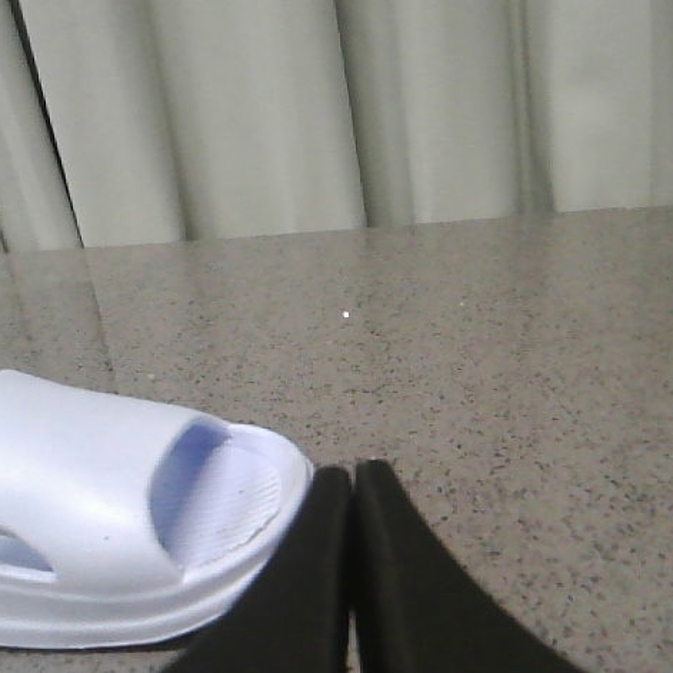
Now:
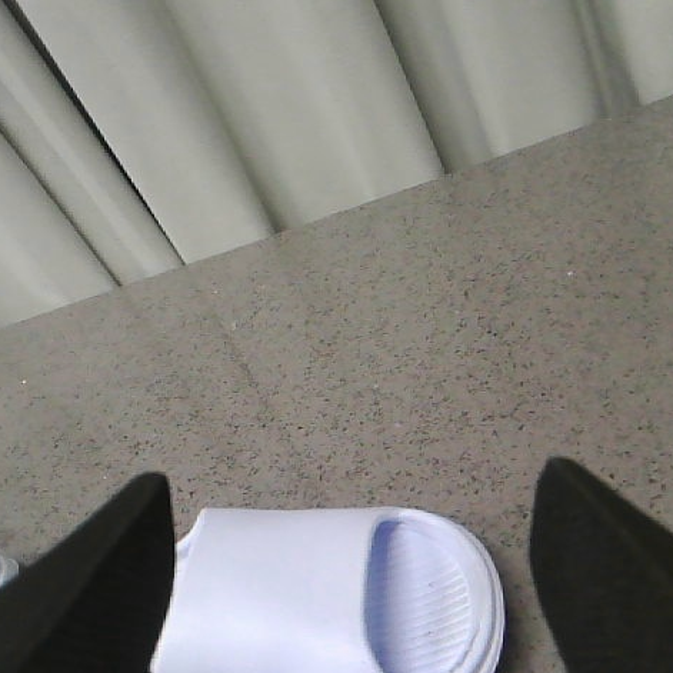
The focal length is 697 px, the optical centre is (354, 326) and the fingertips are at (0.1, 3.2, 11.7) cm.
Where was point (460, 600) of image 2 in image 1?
[267, 501]
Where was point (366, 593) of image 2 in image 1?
[158, 475]
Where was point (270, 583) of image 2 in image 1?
[53, 437]
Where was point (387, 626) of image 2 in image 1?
[179, 520]
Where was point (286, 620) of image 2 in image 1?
[58, 471]
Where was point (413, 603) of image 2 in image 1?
[215, 508]
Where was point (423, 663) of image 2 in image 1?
[206, 549]
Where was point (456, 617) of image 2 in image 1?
[257, 514]
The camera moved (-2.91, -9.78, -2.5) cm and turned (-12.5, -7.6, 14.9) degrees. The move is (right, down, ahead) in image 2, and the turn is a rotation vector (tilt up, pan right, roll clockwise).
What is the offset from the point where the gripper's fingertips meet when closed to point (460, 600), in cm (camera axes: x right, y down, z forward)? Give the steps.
In image 1: (267, 501)
Lens distortion: small
Without the rotation = (267, 501) rotated by (12.5, 7.6, -14.9) degrees = (387, 350)
Disparity in y = 350 - 600 = -250 px
Pixels from centre = 350 - 326 = 24 px
Depth = (focal length * move down - pixels from centre * move ahead) / disparity = (697 * (-9.78) - 24 * (-2.5)) / (-250) = (-6816.66 - (-60)) / (-250) = -6756.66 / (-250) = 27.0 cm
Right of the camera = (x - centre x) * depth / focal length = (460 - 354) * 27.0 / 697 = 4.1 cm
Down from the camera = (y - centre y) * depth / focal length = (600 - 326) * 27.0 / 697 = 10.6 cm
From the fingertips = (right, down, depth) - fingertips = (4.1, 10.6, 27.0) - (0.1, 3.2, 11.7) = (4.0, 7.4, 15.3) cm
Between the fingers? no
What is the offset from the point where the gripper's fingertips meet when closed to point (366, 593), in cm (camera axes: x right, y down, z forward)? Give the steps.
In image 1: (158, 475)
Lens distortion: small
Without the rotation = (158, 475) rotated by (12.5, 7.6, -14.9) degrees = (281, 352)
Disparity in y = 352 - 593 = -241 px
Pixels from centre = 352 - 326 = 26 px
Depth = (focal length * move down - pixels from centre * move ahead) / disparity = (697 * (-9.78) - 26 * (-2.5)) / (-241) = (-6816.66 - (-65)) / (-241) = -6751.66 / (-241) = 28.0 cm
Right of the camera = (x - centre x) * depth / focal length = (366 - 354) * 28.0 / 697 = 0.5 cm
Down from the camera = (y - centre y) * depth / focal length = (593 - 326) * 28.0 / 697 = 10.7 cm
From the fingertips = (right, down, depth) - fingertips = (0.5, 10.7, 28.0) - (0.1, 3.2, 11.7) = (0.4, 7.5, 16.3) cm
Between the fingers? no
